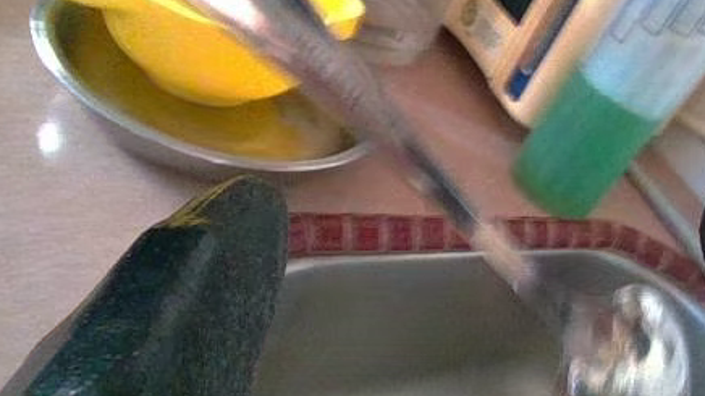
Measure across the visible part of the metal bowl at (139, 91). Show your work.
Actual span ≈ 12.4 cm
Edge pixels: (36, 50), (330, 168)
Apparent span = sqrt((330 - 36)^2 + (168 - 50)^2) = 317 px
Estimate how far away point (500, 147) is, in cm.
42.8
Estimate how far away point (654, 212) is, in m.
0.458
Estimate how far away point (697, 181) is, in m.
0.505
